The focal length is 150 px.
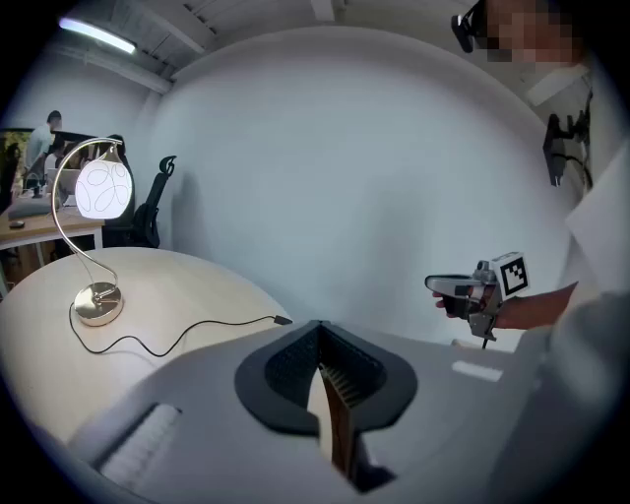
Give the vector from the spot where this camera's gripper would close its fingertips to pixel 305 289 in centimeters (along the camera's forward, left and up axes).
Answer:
(78.4, 7.7, -19.7)

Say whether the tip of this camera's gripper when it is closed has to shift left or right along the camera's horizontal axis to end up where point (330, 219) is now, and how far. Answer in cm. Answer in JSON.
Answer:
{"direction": "right", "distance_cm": 6.5}

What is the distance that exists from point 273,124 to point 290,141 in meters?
0.206

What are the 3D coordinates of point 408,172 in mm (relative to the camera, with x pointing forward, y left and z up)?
(668, -485, 409)

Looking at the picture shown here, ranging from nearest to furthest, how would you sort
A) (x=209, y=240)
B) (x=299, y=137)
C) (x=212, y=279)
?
1. (x=212, y=279)
2. (x=299, y=137)
3. (x=209, y=240)

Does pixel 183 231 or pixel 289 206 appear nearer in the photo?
pixel 289 206

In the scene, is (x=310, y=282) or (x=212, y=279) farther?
(x=310, y=282)

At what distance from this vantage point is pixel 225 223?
37.84 inches

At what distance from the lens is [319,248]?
83.8cm

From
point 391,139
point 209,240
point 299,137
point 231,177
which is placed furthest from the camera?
point 209,240

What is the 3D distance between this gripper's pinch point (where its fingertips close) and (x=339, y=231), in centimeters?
71.4

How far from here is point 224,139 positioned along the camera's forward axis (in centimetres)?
87.4

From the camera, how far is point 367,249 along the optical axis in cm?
77.8

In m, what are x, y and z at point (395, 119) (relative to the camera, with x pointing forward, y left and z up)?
(0.626, -0.445, 0.740)

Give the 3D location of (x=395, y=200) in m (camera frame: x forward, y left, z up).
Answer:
(0.708, -0.411, 0.258)

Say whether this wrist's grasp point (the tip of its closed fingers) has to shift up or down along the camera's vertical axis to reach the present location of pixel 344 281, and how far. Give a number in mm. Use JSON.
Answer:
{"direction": "down", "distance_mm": 128}

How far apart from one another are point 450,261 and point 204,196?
1.748 m

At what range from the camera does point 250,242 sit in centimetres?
93.5

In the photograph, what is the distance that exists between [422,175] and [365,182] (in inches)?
12.66

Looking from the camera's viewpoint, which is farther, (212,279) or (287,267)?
(287,267)

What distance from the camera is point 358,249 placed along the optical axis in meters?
0.788

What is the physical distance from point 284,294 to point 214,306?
562mm

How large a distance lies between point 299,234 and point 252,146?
27.35 inches

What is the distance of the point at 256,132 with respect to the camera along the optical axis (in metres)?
0.814

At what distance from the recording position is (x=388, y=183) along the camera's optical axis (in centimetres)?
70.3

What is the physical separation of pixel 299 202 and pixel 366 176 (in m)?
0.394

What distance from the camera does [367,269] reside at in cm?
79.0
